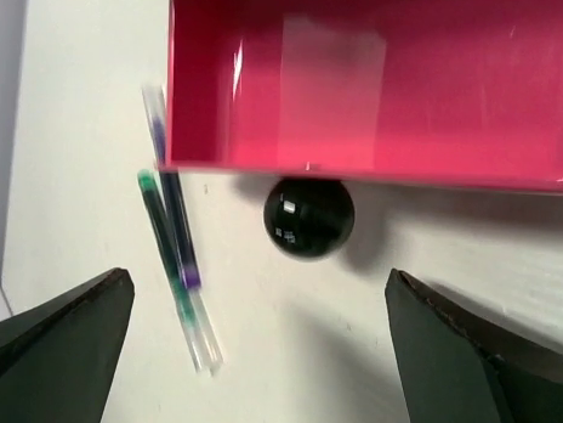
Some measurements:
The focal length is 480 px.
the surface at (104, 330) camera depth = 125 millimetres
proximity winner the surface at (1, 393) vs the surface at (333, 198) = the surface at (1, 393)
the surface at (164, 342) observed depth = 299 millimetres
distance the surface at (164, 342) to the surface at (1, 393) = 229 millimetres
the surface at (368, 269) camera range = 174 millimetres
distance from the surface at (336, 133) to the surface at (368, 269) = 52 millimetres
